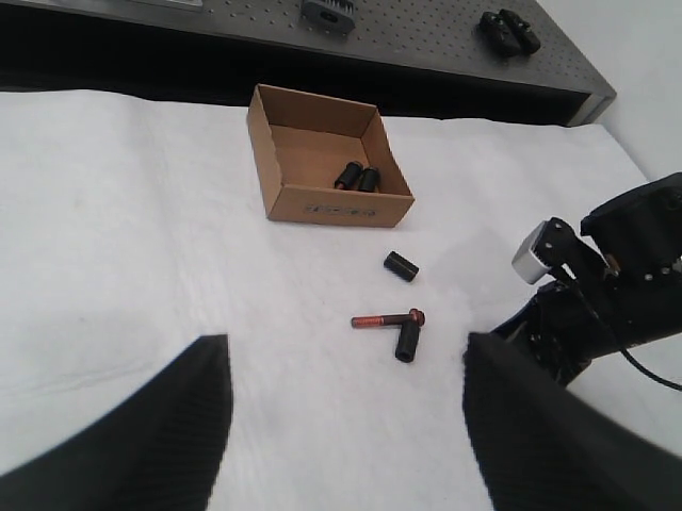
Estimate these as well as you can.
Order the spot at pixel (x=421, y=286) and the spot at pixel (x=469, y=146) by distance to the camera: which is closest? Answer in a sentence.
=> In the comparison between the spot at pixel (x=421, y=286) and the spot at pixel (x=469, y=146), the closer to the camera is the spot at pixel (x=421, y=286).
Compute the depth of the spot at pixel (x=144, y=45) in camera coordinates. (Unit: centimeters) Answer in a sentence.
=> The range from the camera to the spot at pixel (x=144, y=45) is 59.1 cm.
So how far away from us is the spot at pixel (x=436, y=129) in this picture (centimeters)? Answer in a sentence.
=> Measured from the camera, the spot at pixel (x=436, y=129) is 77.4 cm away.
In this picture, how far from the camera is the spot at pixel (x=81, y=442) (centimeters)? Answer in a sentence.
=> The spot at pixel (x=81, y=442) lies at roughly 7.5 cm from the camera.
